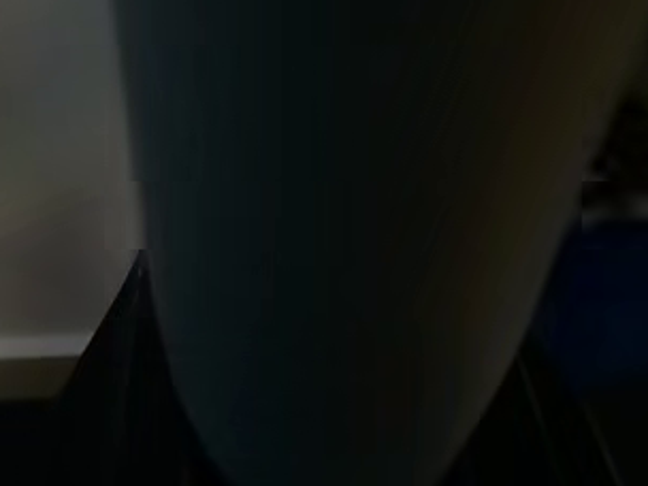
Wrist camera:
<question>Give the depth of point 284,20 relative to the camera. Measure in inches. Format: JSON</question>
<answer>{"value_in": 1.9}</answer>
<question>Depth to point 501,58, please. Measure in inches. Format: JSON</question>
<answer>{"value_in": 2.0}</answer>
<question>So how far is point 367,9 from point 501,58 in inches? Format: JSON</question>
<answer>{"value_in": 0.3}</answer>
